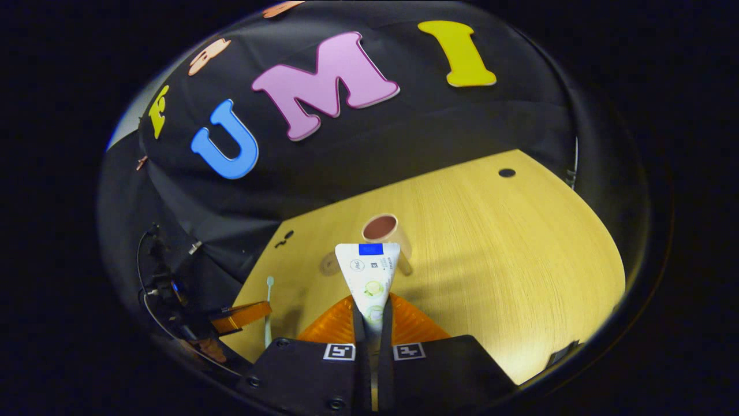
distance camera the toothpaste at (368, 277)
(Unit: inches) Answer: 4.5in
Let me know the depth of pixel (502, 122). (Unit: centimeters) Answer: 41.2cm
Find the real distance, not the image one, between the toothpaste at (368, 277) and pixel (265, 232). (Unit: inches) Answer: 39.1in
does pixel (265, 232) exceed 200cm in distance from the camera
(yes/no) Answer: no
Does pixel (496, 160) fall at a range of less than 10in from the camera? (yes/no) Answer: no
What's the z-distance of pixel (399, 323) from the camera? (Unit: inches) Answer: 3.6in
